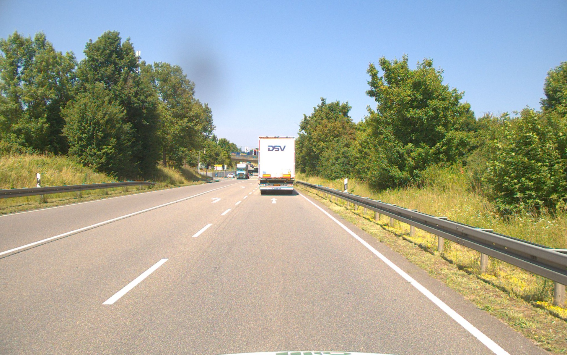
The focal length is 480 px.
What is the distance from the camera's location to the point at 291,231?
12603 millimetres

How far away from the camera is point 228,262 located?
8198mm

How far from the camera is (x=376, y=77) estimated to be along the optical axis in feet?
90.0

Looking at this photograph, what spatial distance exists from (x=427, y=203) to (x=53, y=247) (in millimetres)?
13409

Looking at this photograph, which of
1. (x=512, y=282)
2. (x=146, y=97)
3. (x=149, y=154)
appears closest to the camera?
(x=512, y=282)

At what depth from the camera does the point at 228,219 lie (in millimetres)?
15641

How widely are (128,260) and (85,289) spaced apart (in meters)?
1.93

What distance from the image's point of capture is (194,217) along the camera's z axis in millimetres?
16026

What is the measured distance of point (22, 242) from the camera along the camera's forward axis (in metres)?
10.1

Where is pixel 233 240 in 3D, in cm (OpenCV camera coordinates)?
(-126, 143, 1094)

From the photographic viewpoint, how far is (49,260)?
8.13 metres

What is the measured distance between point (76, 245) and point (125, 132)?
113 feet

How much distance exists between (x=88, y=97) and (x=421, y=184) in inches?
1092

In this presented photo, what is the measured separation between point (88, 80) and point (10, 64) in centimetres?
1018

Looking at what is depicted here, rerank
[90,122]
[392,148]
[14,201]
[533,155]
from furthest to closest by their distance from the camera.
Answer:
[90,122] → [392,148] → [14,201] → [533,155]

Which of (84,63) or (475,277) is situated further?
(84,63)

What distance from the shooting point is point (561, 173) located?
10930mm

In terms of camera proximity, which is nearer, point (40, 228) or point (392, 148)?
point (40, 228)

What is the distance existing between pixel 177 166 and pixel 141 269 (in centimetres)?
6800

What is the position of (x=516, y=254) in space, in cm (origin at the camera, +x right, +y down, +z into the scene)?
(281, 94, 588)

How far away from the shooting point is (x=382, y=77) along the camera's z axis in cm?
2788

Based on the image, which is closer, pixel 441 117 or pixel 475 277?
pixel 475 277

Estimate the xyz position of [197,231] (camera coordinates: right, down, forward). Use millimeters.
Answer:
(-2352, 1396, 12336)
